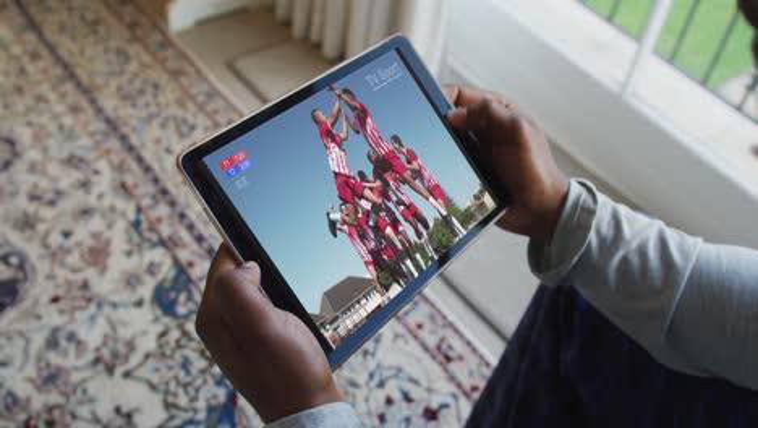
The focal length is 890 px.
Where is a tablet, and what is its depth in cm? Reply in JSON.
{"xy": [347, 192], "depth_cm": 69.0}
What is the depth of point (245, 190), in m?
0.639
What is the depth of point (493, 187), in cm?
76.7
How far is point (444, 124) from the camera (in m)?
0.756
